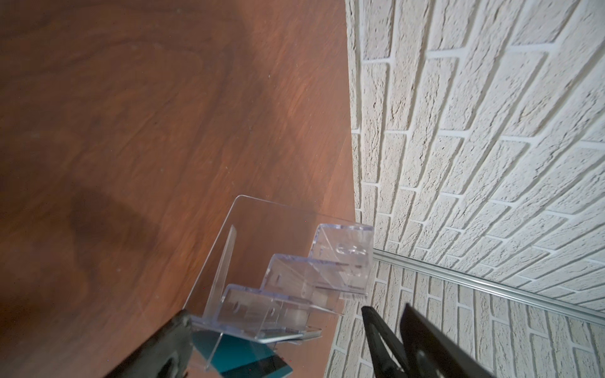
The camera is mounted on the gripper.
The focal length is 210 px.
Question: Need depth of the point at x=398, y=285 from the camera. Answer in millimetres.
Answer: It's roughly 826 millimetres from the lens.

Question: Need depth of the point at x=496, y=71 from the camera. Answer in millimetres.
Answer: It's roughly 299 millimetres from the lens.

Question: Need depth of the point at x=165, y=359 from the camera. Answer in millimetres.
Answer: It's roughly 74 millimetres from the lens.

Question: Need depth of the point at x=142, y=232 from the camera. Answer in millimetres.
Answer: It's roughly 102 millimetres from the lens.

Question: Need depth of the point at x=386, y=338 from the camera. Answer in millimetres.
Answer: It's roughly 183 millimetres from the lens.

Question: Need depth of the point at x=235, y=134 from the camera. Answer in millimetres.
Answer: It's roughly 146 millimetres from the lens.

